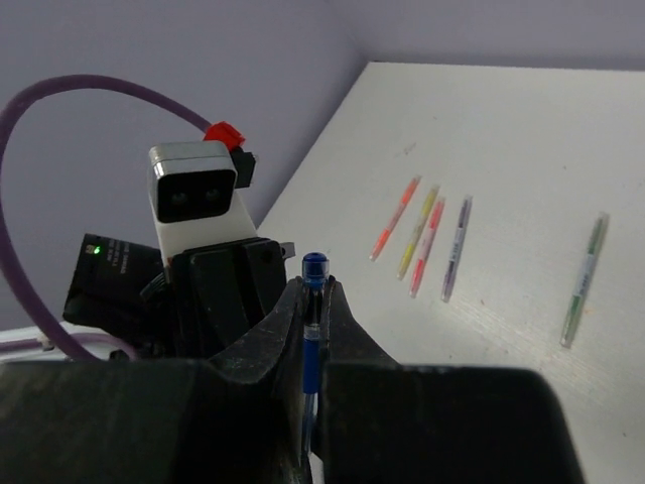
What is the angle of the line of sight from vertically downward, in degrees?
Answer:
48
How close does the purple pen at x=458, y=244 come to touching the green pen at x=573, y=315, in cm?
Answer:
13
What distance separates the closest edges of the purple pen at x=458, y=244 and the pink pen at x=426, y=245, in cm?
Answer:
3
